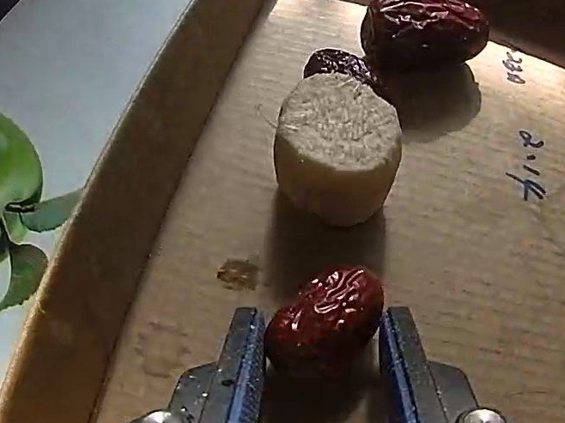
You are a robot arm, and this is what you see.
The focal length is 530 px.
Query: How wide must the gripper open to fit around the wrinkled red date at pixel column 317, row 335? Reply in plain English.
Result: Something like 1.9 centimeters.
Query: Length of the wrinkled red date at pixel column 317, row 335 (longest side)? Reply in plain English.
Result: It comes to about 3.0 centimeters.
